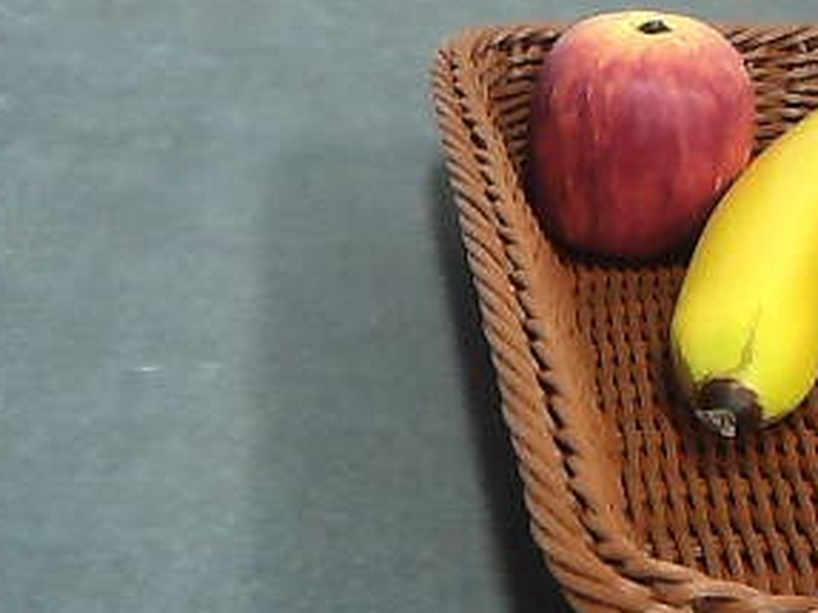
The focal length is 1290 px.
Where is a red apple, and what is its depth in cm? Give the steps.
Pixel: (639, 112)
Edge pixels: (635, 259), (647, 14)
Size in the image = √((647 - 635)² + (259 - 14)²) = 245 px
Real size ≈ 7.4 cm
Depth = focal length · real size / size in the image = 1290 · 7.4 / 245 = 39.0 cm
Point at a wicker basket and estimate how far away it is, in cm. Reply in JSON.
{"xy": [793, 537], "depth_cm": 30.7}
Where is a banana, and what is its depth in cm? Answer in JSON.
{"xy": [788, 232], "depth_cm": 35.3}
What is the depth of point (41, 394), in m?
0.356
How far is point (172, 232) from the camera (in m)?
0.439
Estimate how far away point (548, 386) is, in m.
0.267
